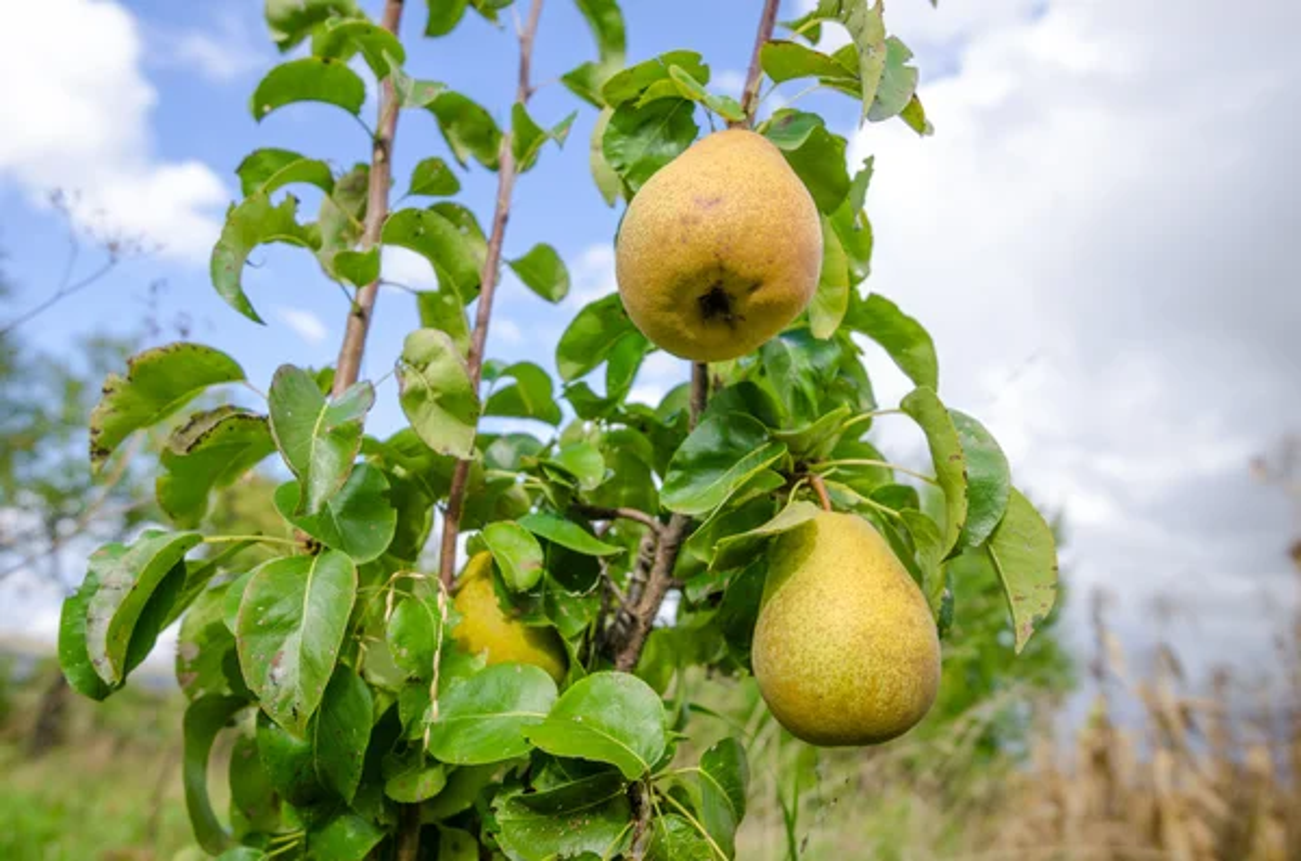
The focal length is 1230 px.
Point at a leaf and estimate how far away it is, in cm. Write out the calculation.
Pixel: (293, 632)
Opposite edges: (276, 721), (311, 556)
Apparent size = √((311 − 276)² + (721 − 556)²) = 169 px
Actual size ≈ 6.8 cm
Distance from the camera = focal length × actual size ÷ apparent size = 1230 × 6.8 ÷ 169 = 49.5 cm
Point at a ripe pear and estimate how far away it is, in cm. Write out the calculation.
Pixel: (844, 636)
Opposite edges: (818, 515), (866, 742)
Apparent size = √((866 − 818)² + (742 − 515)²) = 232 px
Actual size ≈ 9.4 cm
Distance from the camera = focal length × actual size ÷ apparent size = 1230 × 9.4 ÷ 232 = 49.8 cm
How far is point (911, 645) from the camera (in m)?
0.496
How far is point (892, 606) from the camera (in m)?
0.504
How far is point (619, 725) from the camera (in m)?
0.489
